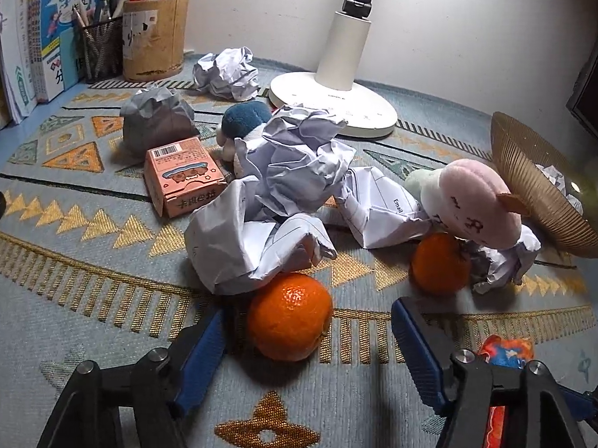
Adding atmospheric haze in post, where far objects fade toward gray, which of the blue plush toy located at <245, 120> or the tangerine located at <289, 316> would keep more of its original color? Answer: the tangerine
Which way should the gripper drift, right or left, to bump into the pink plush toy located at <464, 196>? Answer: right
Which way do you tap the tangerine located at <289, 316>, left or right in this view, to close the gap between it and the pink plush toy located at <464, 196>? Answer: right
If the pink plush toy located at <464, 196> and the blue plush toy located at <245, 120> swapped places, would the pink plush toy located at <464, 196> look bigger to the camera afterward? Answer: no
